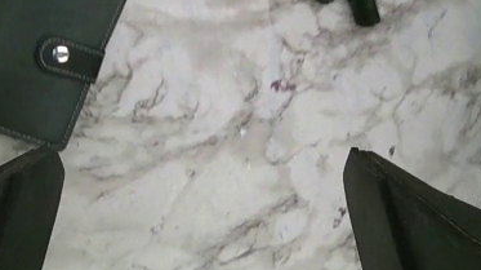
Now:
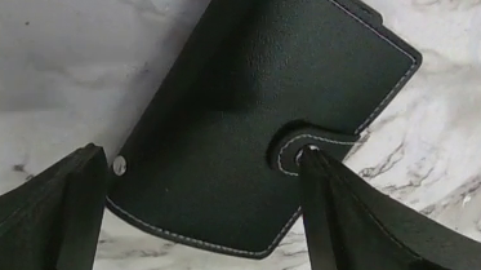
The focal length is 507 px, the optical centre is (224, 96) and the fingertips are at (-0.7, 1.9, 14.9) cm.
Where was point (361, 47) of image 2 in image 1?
out of view
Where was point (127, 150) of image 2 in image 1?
out of view
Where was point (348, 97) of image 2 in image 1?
[84, 19]
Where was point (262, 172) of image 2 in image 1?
[35, 71]
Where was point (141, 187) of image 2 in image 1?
out of view
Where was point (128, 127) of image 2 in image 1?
out of view
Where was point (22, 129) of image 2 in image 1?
out of view
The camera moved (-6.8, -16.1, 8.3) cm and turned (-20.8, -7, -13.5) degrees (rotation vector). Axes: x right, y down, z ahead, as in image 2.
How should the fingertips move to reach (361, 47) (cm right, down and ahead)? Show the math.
Match in image 1: out of view, so can't triangulate
Depth ~ 17.1 cm
Right of the camera = (x - centre x) * depth / focal length = (361 - 224) * 17.1 / 507 = 4.6 cm
Down from the camera = (y - centre y) * depth / focal length = (47 - 96) * 17.1 / 507 = -1.7 cm
Offset = (right, down, depth) - fingertips = (4.6, -1.7, 17.1) - (-0.7, 1.9, 14.9) = (5.3, -3.6, 2.2) cm
Between the fingers? no
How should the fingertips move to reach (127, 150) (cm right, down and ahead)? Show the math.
Match in image 1: out of view, so can't triangulate
Depth ~ 17.4 cm
Right of the camera = (x - centre x) * depth / focal length = (127 - 224) * 17.4 / 507 = -3.3 cm
Down from the camera = (y - centre y) * depth / focal length = (150 - 96) * 17.4 / 507 = 1.9 cm
Offset = (right, down, depth) - fingertips = (-3.3, 1.9, 17.4) - (-0.7, 1.9, 14.9) = (-2.6, 0.0, 2.5) cm
Between the fingers? no
